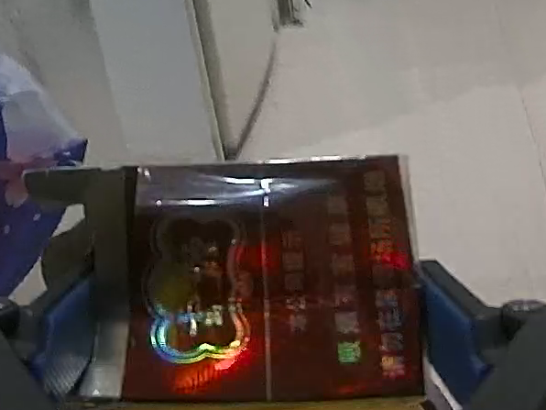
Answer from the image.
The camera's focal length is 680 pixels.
Q: Depth reading at the glossy red foil-printed carton, in mm?
A: 119
Q: How wide is the glossy red foil-printed carton from the gripper's point of view, in mm?
A: 52
